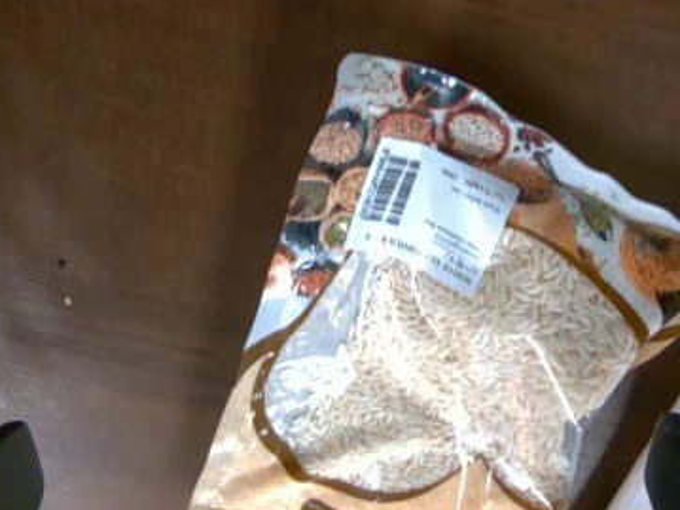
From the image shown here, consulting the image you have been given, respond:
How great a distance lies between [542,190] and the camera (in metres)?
0.19

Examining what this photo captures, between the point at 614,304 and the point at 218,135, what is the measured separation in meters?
0.14

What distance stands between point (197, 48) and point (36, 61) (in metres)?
0.06

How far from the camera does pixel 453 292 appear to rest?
8.01 inches

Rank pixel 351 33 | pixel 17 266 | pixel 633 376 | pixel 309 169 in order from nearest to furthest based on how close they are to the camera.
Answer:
1. pixel 309 169
2. pixel 351 33
3. pixel 633 376
4. pixel 17 266

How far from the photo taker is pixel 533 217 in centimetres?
18.8

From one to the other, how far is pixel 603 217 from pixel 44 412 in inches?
9.46

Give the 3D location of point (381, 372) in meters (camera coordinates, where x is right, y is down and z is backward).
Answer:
(0.015, 0.042, -0.225)

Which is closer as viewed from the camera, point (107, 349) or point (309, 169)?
point (309, 169)

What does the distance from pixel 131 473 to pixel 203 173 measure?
14.2cm

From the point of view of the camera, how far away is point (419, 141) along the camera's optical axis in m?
0.19

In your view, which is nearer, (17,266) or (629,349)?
(629,349)

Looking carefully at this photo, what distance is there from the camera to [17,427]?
3.51 inches

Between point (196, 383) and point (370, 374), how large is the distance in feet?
0.25

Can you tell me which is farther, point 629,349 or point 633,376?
point 633,376

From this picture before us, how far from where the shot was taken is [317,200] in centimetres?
19.0

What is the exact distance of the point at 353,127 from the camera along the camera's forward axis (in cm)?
17.9

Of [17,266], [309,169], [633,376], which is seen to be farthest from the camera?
[17,266]

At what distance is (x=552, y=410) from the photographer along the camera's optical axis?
0.640 ft

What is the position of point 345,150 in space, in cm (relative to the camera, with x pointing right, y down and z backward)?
(0.2, -3.1, -18.4)

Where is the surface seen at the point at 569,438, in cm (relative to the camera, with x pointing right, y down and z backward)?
(7.3, 5.8, -19.5)

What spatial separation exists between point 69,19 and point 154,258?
0.09 meters

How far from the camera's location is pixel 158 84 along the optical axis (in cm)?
21.7
